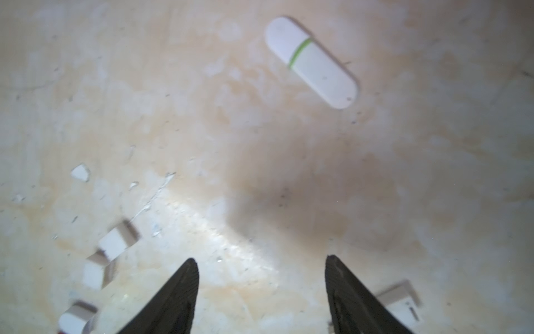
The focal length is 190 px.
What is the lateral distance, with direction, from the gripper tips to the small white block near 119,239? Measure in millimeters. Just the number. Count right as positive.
-95
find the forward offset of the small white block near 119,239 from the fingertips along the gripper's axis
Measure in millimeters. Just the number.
27
